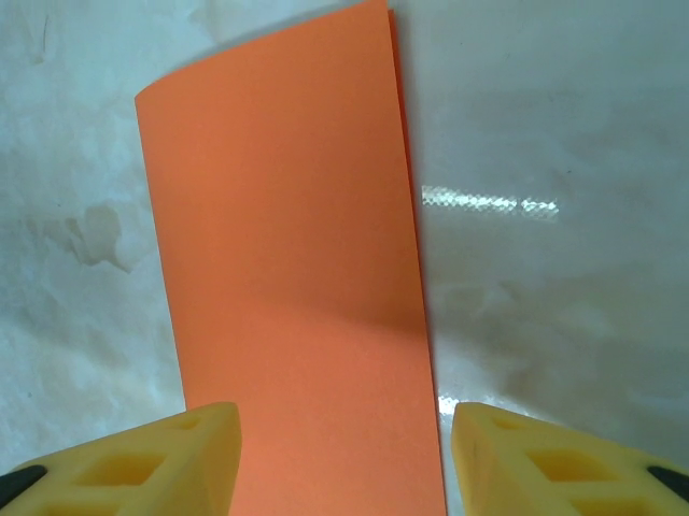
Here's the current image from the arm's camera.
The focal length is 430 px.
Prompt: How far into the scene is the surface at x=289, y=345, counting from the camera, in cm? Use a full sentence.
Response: From the lens, the surface at x=289, y=345 is about 13.0 cm away.

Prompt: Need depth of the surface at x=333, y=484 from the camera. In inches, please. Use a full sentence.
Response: The estimated depth of the surface at x=333, y=484 from the camera is 5.2 in.

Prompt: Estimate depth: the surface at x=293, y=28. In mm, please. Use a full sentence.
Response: Along the camera's viewing axis, the surface at x=293, y=28 is 110 mm out.

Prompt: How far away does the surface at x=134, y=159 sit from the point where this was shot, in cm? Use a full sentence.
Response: The distance between the lens and the surface at x=134, y=159 is 15.2 cm.

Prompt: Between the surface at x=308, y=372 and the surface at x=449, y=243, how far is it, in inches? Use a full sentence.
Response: The real-world distance between the surface at x=449, y=243 and the surface at x=308, y=372 is approximately 2.3 in.

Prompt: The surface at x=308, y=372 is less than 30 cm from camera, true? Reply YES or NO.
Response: YES

